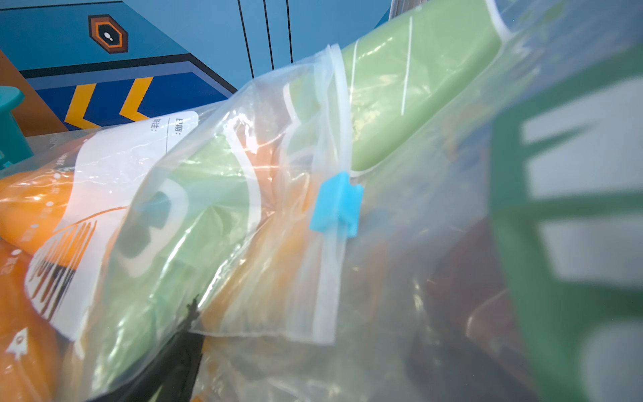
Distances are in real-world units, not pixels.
Prompt: Checking: how far is the spot at column 173, row 89 from the spot at column 111, row 123?
Response: Roughly 4.9 inches.

Prompt: how far away is the spot at column 59, row 166 from the spot at column 103, row 80
Response: Roughly 12.6 inches.

Prompt: distance from camera to the spot at column 58, row 180?
Response: Roughly 5.1 inches.

